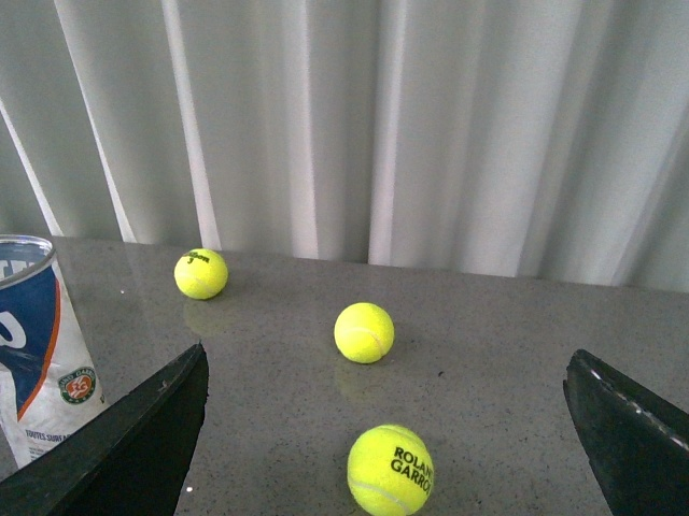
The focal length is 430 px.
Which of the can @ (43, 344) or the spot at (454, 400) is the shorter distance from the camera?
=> Looks like the can @ (43, 344).
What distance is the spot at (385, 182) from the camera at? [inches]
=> Maybe 24.1 inches.
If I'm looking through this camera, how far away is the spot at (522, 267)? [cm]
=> 68.5 centimeters, roughly.
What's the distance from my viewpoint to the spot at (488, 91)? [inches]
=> It's 21.9 inches away.
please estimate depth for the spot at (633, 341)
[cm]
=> Around 53.8 centimeters.
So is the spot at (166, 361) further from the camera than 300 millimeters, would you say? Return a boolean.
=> True
